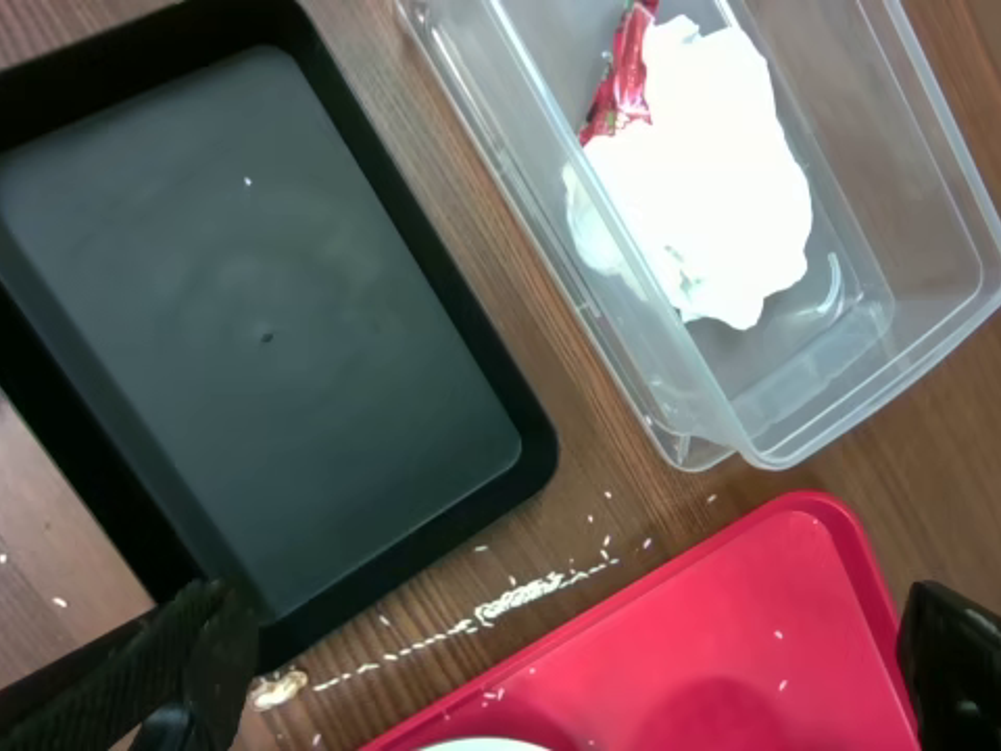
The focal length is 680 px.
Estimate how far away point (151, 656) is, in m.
0.074
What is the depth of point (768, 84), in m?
0.388
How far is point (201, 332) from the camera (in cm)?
32.3
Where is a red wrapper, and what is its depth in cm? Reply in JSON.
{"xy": [620, 107], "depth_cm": 36.1}
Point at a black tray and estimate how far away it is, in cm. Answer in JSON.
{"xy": [272, 397], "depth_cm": 33.2}
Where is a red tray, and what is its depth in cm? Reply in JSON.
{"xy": [730, 656], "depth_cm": 40.4}
